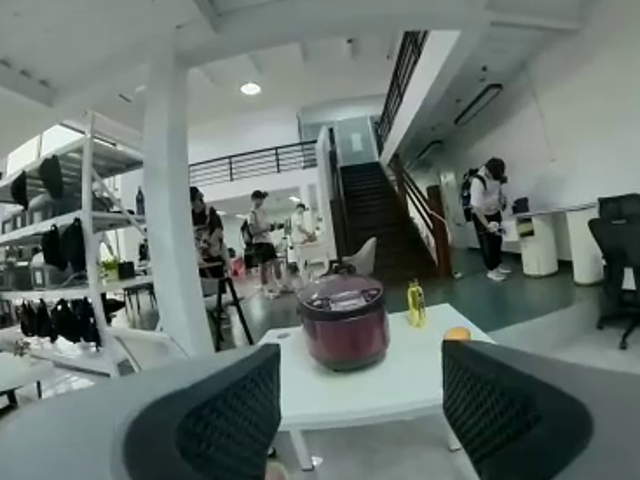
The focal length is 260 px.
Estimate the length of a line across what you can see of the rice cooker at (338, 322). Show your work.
True size ≈ 21.2 cm
Endpoints: (304, 328), (385, 316)
Size in pixels = √((385 - 304)² + (328 - 316)²) = 82 px
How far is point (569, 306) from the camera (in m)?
1.65
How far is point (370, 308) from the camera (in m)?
0.63
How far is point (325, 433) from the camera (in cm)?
121.4
